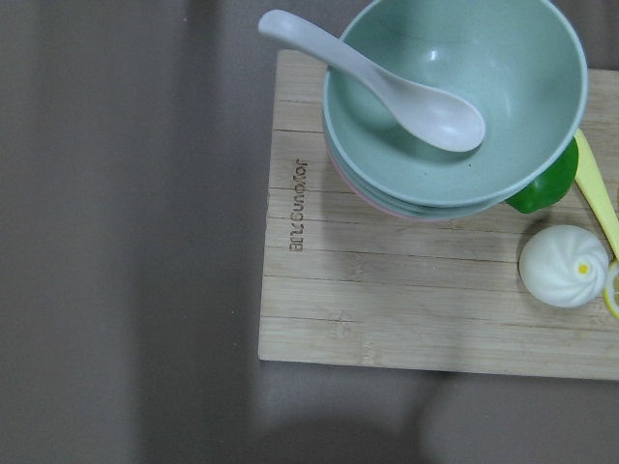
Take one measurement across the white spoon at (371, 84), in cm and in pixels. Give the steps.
Physical size ≈ 15.1 cm
Opposite edges: (258, 27), (481, 139)
Size in pixels = √((481 - 258)² + (139 - 27)²) = 250 px
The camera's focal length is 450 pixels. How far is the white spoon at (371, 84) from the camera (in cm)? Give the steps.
Distance = focal length · physical size / size in pixels = 450 · 15.1 / 250 = 27.2 cm
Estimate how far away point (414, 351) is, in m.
0.344
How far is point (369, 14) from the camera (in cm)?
26.3
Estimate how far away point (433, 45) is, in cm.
28.7
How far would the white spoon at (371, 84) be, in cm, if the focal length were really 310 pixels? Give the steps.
Distance = focal length · physical size / size in pixels = 310 · 15.1 / 250 = 18.7 cm
